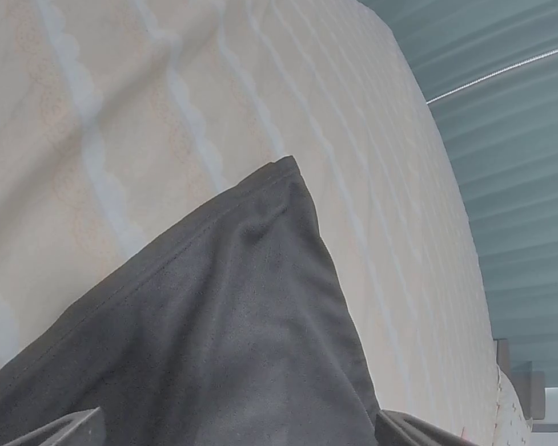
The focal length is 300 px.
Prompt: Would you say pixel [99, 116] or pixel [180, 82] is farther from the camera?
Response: pixel [180, 82]

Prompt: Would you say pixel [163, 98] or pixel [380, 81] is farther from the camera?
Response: pixel [380, 81]

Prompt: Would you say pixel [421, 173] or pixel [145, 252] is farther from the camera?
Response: pixel [421, 173]

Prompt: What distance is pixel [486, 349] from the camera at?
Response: 92.8 cm

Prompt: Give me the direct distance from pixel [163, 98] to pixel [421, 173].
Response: 57.0 cm

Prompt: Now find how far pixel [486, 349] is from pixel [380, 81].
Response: 99.1 cm

